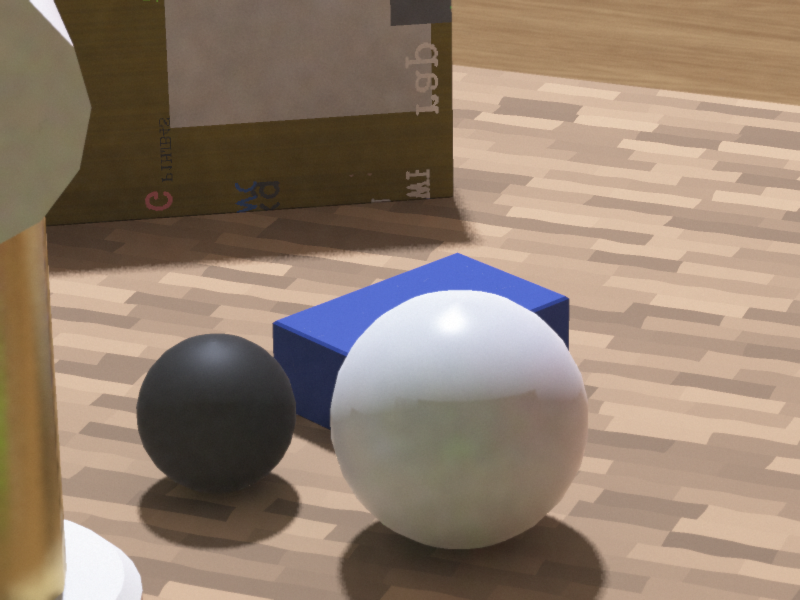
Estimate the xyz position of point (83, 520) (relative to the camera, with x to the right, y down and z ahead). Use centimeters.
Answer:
(-8.4, 5.8, 90.1)

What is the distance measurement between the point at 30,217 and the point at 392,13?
0.365m

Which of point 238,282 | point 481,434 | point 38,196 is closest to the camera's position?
point 38,196

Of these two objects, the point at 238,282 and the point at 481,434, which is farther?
the point at 238,282

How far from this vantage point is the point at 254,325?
101.6 cm

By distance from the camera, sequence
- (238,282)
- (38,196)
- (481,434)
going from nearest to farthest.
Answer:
(38,196)
(481,434)
(238,282)

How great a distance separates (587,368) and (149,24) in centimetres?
18.9

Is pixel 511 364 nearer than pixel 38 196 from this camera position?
No

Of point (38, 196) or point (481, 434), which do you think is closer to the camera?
point (38, 196)

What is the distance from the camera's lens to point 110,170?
108.5 cm

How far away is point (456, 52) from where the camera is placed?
351.0 centimetres

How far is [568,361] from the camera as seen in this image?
2.841ft

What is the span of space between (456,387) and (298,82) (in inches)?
10.16

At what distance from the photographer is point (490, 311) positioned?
0.860 meters

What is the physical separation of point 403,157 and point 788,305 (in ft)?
0.478

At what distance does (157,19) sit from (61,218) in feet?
0.240

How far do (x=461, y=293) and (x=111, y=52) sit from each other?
0.238 meters

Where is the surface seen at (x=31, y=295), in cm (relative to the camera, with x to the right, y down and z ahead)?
(-8.2, -0.1, 75.7)

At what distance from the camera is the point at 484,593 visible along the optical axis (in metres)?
0.861

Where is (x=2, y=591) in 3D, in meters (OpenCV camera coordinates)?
(-0.091, 0.066, 0.774)

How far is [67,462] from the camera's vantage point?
93.3 centimetres

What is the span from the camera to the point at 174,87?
1077mm

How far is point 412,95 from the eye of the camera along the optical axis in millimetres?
1090
